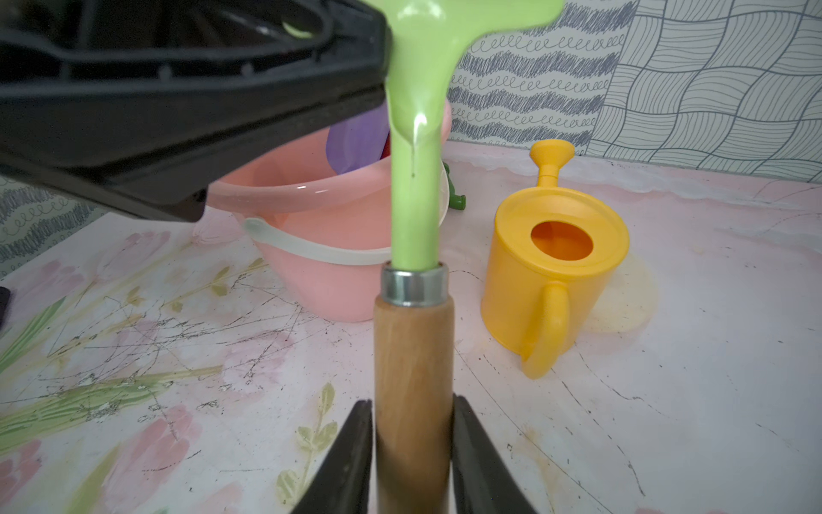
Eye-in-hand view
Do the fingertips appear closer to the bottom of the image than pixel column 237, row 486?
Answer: no
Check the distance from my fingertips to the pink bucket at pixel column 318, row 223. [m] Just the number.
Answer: 0.130
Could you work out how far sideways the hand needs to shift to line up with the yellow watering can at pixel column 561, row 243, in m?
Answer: 0.120 to the right
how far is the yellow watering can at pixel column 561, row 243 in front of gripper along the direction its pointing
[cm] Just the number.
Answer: 14.5
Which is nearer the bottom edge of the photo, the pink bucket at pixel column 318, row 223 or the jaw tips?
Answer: the jaw tips
